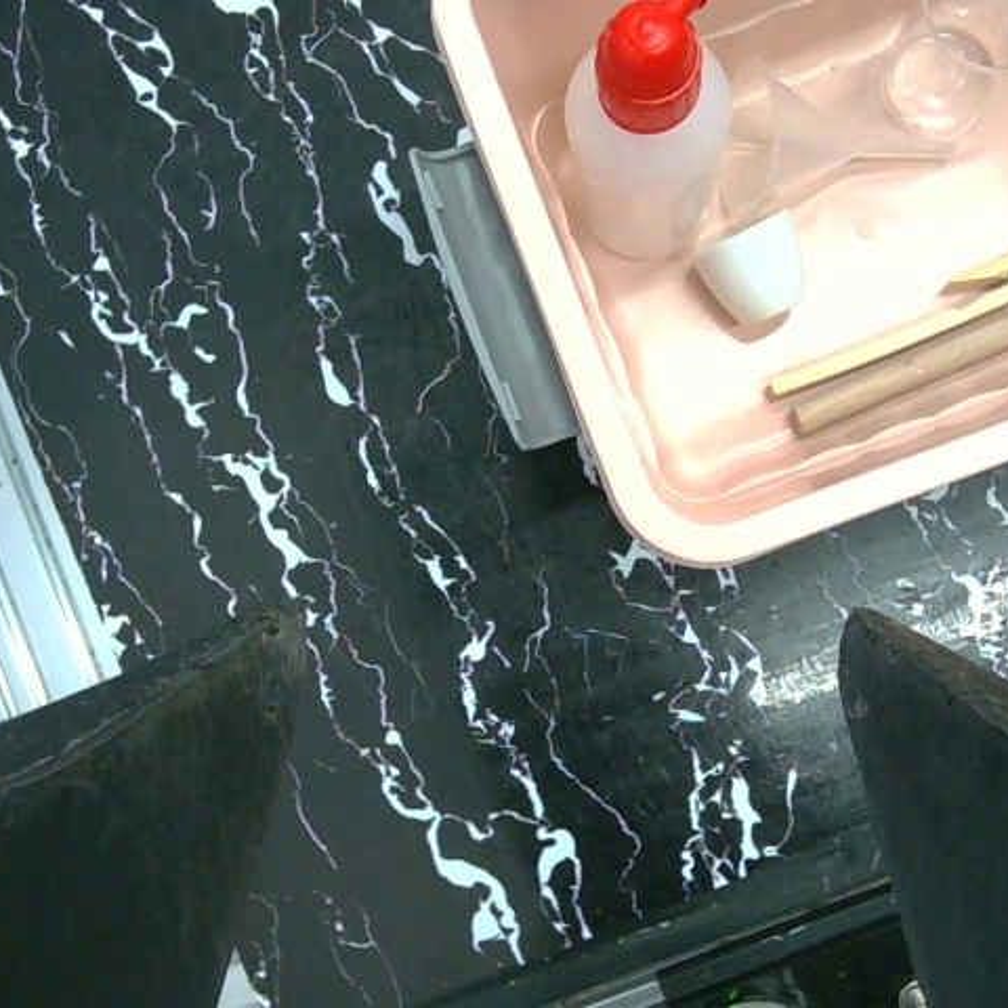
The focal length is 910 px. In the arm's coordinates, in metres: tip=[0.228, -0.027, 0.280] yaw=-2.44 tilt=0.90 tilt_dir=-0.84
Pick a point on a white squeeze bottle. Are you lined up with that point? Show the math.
White squeeze bottle: pixel (643, 131)
Going straight down, the gripper lands at: (599, 564)
Offset right in the image ≈ 0.017 m
Offset up in the image ≈ 0.148 m
Image right, in the arm's axes = (cos(yaw), sin(yaw)) = (cos(-2.44), sin(-2.44)) = (-0.764, -0.645)
Image up, in the arm's axes = (-sin(yaw), cos(yaw)) = (0.645, -0.764)
Move = offset right · image right + offset up · image up = 0.017 · (-0.764, -0.645) + 0.148 · (0.645, -0.764) = (0.082, -0.124) m
New position = tip + move = (0.228, -0.027) + (0.082, -0.124) = (0.310, -0.151) m
Distance to move = √(0.082² + (-0.124)²) = 0.149 m
Lined up (within 0.02 m)? 0.149 ≥ 0.02, so no
